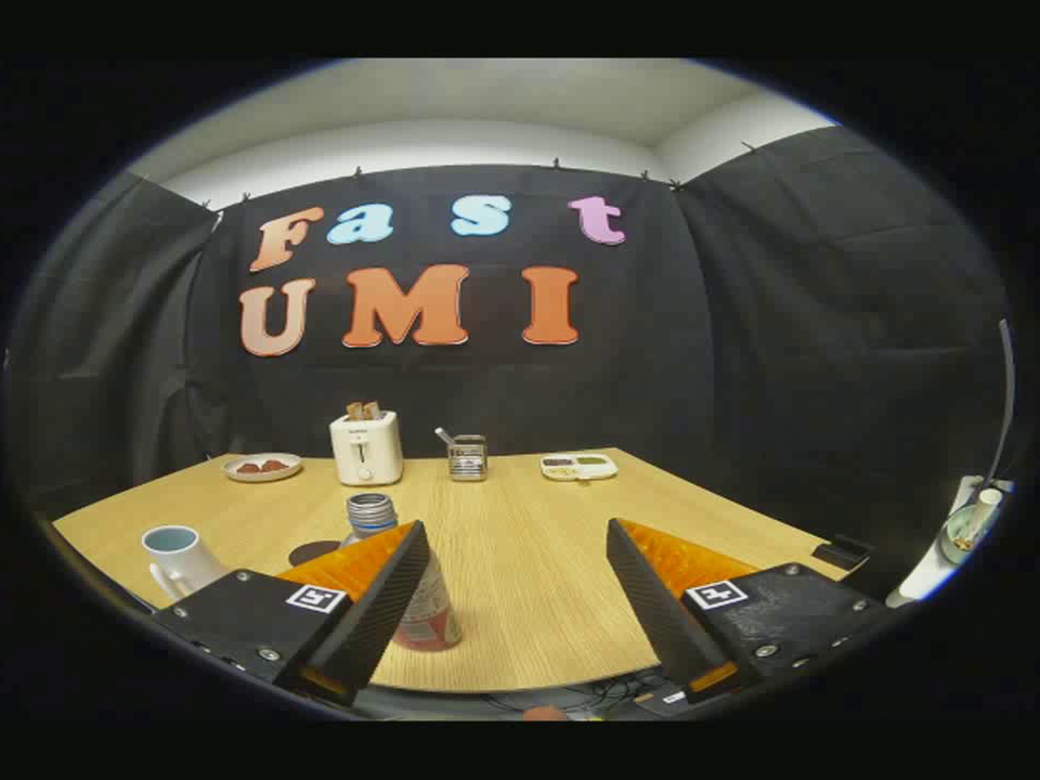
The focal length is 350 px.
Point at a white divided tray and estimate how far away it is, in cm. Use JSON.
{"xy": [579, 466], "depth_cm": 75.4}
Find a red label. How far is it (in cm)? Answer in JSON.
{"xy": [431, 627], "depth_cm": 20.0}
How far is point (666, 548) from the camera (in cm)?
11.1
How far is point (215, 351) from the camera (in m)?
0.877
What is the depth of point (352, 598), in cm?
7.8
